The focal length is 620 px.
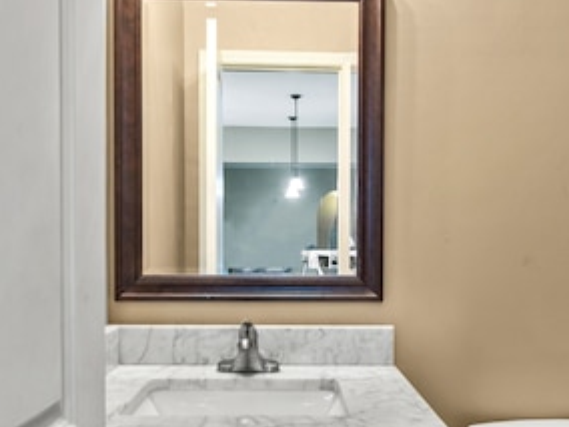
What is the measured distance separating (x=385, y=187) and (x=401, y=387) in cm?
53

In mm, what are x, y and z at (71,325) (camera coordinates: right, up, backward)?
(-241, -128, -712)

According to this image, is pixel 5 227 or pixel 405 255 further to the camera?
pixel 405 255

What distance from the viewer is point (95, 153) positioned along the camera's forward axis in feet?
2.61

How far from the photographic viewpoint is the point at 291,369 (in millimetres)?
1598

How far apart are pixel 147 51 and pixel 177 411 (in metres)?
0.93

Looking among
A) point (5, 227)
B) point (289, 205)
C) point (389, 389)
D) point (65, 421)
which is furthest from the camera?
point (289, 205)

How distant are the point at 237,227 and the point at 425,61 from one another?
0.67m

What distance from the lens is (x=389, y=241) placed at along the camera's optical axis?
1669 mm

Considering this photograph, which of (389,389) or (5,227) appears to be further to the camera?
(389,389)

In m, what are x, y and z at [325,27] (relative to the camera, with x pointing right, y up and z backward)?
(0.11, 0.49, -1.67)

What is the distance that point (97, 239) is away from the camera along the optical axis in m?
0.81

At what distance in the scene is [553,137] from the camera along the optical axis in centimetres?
167

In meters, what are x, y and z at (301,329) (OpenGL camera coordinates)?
(0.05, -0.31, -1.64)

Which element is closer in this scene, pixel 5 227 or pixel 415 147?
pixel 5 227

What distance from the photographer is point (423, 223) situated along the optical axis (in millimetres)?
1666

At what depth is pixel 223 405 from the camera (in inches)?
59.2

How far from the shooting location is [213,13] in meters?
1.67

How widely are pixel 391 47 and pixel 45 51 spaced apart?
3.88ft

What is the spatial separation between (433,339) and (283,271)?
0.44 metres

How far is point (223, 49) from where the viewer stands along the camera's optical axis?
168 cm

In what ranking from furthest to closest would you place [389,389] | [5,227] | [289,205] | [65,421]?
[289,205] > [389,389] > [65,421] > [5,227]

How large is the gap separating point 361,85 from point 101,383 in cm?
110
